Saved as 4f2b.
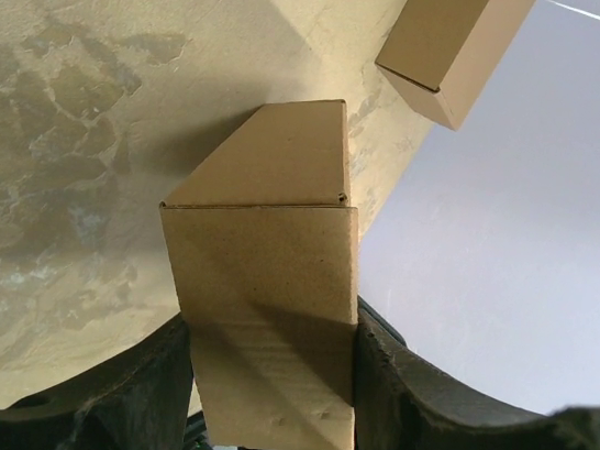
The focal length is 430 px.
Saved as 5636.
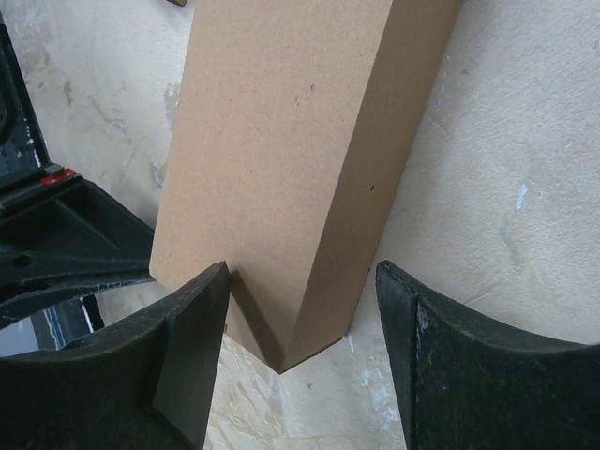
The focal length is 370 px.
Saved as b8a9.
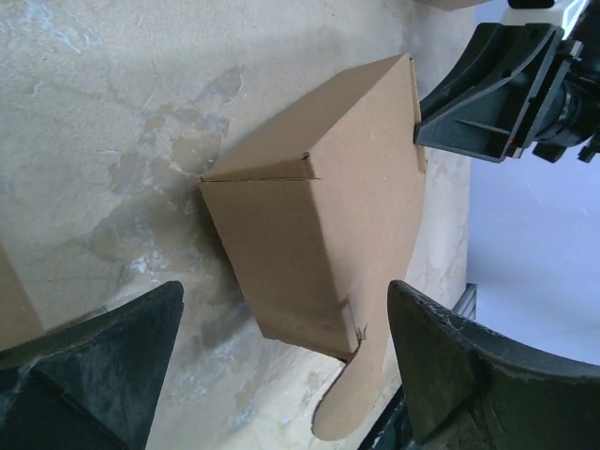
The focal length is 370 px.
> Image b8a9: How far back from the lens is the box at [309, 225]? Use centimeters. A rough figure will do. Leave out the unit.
14
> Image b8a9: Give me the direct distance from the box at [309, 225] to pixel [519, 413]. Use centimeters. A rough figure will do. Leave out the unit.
9
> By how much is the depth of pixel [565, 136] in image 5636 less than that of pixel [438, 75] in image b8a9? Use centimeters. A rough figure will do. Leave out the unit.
33
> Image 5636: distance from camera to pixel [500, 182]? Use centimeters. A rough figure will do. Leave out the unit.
14
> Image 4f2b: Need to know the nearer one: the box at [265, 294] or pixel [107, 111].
box at [265, 294]
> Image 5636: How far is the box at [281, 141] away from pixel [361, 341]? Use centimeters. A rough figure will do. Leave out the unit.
10
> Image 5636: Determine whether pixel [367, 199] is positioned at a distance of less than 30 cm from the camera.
yes
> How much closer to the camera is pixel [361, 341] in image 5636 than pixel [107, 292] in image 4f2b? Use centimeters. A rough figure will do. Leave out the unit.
7
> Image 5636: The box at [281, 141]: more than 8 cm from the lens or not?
yes
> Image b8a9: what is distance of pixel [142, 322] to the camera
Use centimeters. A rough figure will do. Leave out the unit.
11
